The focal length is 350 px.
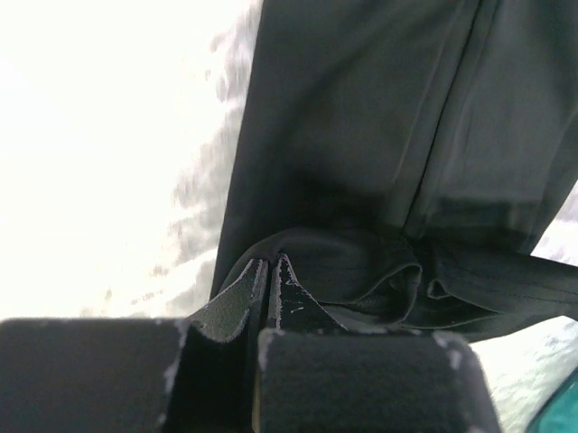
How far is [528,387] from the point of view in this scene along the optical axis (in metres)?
0.359

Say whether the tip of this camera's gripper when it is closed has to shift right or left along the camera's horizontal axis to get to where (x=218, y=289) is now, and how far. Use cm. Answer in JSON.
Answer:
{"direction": "left", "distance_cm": 3.6}

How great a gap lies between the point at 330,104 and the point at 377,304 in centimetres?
11.2

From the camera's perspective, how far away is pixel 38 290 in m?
0.190

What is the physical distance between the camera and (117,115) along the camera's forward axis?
161 millimetres

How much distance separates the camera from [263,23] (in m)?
0.156

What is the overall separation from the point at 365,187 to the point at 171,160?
105 mm

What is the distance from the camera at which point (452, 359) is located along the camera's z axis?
3.1cm

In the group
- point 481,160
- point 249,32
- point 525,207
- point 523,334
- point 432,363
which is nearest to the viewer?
point 432,363

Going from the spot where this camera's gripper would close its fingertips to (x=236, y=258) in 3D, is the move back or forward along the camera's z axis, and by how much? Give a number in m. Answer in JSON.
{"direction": "forward", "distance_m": 0.052}

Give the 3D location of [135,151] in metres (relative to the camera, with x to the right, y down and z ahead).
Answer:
(-0.074, -0.033, 0.170)

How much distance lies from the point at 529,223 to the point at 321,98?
0.174 meters

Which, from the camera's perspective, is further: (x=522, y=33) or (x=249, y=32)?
(x=522, y=33)

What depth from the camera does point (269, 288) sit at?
4.15 inches

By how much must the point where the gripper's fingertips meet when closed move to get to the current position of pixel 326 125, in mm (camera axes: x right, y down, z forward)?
(26, -65, 32)

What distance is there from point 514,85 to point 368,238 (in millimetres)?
118

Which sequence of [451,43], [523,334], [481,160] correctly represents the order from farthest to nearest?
[523,334], [481,160], [451,43]

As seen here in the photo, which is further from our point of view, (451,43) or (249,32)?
(451,43)

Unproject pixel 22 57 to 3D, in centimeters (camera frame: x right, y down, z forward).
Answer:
(-10.9, -6.6, 14.3)

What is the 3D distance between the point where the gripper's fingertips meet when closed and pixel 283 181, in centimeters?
5.4

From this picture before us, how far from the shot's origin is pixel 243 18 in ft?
0.510

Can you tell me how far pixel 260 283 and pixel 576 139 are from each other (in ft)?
0.769

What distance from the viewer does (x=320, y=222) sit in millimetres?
201

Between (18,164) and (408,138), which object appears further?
(408,138)

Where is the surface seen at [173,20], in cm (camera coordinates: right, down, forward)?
(-4.9, -8.5, 15.0)

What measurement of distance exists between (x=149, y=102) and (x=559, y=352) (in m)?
0.417

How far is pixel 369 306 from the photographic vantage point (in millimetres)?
198
